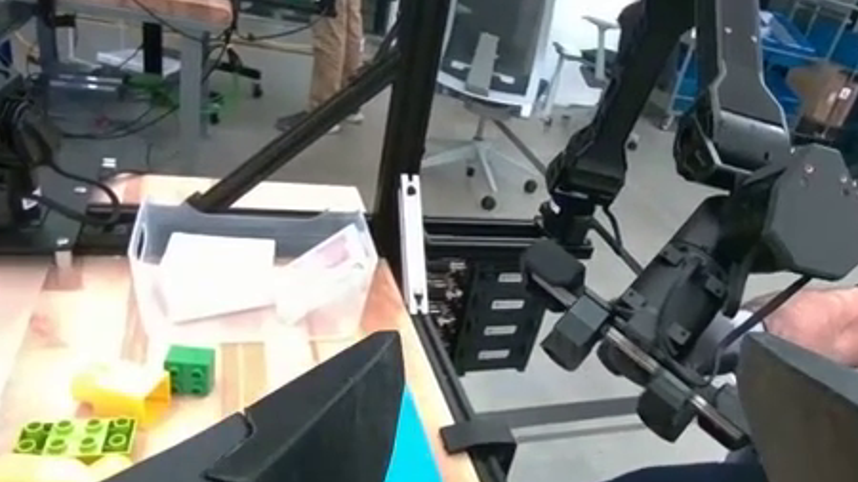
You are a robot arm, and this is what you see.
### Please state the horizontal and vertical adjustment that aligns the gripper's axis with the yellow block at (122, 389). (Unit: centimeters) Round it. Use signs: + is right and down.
(-29, 18)

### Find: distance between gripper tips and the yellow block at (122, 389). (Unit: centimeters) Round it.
44

